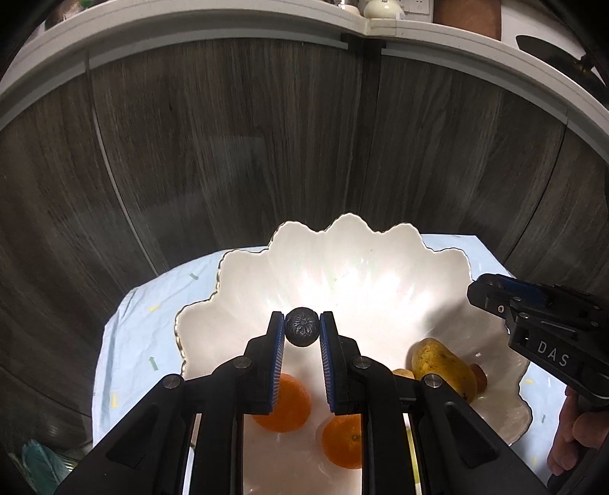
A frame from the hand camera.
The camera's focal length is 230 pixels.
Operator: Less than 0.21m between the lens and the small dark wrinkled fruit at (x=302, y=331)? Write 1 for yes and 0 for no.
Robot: 1
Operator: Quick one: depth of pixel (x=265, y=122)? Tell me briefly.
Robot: Pixel (x=265, y=122) sits 0.291m from the camera.
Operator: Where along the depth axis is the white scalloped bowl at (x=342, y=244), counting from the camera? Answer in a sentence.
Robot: The distance between the camera and the white scalloped bowl at (x=342, y=244) comes out to 0.226m.
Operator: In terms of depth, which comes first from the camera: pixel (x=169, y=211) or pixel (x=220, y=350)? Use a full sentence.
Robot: Between pixel (x=169, y=211) and pixel (x=220, y=350), the one that comes first in depth is pixel (x=220, y=350).
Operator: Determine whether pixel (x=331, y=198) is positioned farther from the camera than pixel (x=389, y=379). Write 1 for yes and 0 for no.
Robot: 1
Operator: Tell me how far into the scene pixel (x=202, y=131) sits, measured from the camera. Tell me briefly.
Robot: The estimated depth of pixel (x=202, y=131) from the camera is 0.237m.
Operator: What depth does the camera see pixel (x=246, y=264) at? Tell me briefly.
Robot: From the viewpoint of this photo, pixel (x=246, y=264) is 0.189m away.
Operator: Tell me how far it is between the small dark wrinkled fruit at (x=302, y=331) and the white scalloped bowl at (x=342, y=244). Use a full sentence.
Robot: The direct distance between the small dark wrinkled fruit at (x=302, y=331) and the white scalloped bowl at (x=342, y=244) works out to 0.126m.
